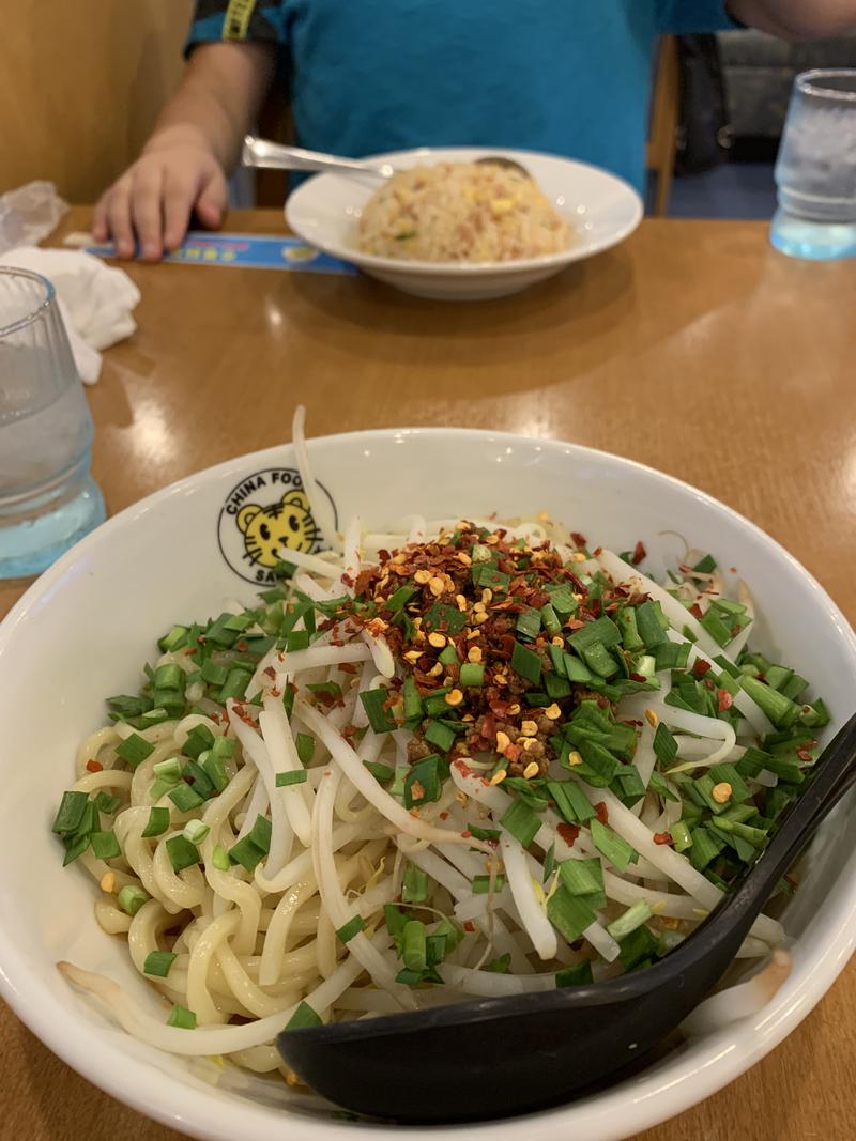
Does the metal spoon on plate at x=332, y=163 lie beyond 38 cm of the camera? Yes
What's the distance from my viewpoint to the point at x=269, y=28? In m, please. 0.842 m
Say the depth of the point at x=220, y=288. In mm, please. 718 mm
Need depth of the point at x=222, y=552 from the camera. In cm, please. 48.6 cm
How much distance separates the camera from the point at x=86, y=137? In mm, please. 925 mm
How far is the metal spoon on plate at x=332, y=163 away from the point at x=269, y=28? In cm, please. 15.9 cm
